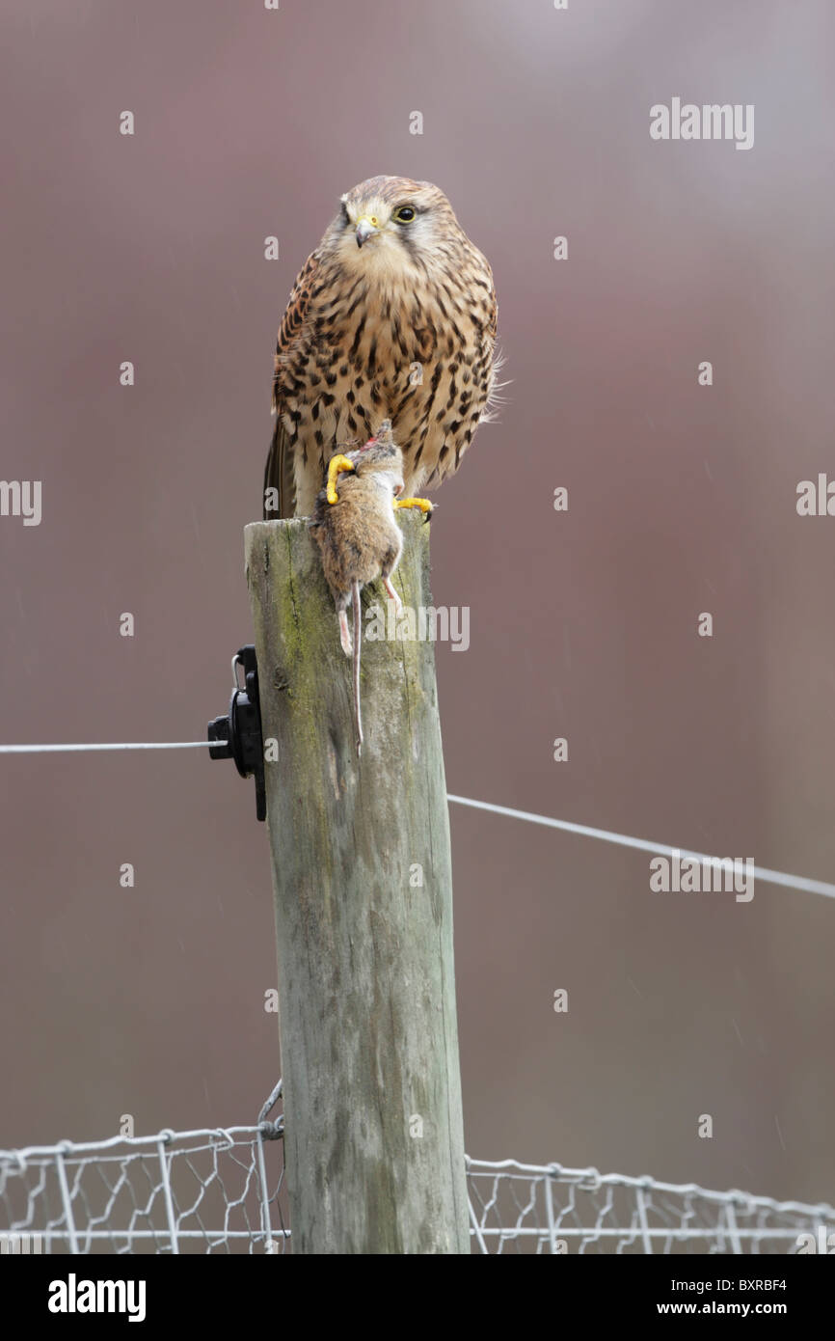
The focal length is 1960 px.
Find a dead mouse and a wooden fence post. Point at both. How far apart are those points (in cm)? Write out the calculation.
Dead mouse: at (361, 533), depth ~ 94.5 cm
Wooden fence post: at (358, 911), depth ~ 92.6 cm
Gap across the image ~ 18.0 cm
Depth gap = 94.5 - 92.6 = 1.9 cm
Straight-line distance = sqrt(gap across the image**2 + depth gap**2) = sqrt(18.0**2 + 1.9**2) = 18.1 cm
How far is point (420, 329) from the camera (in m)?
1.348
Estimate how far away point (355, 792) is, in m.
0.930
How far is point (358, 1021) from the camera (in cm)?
92.3
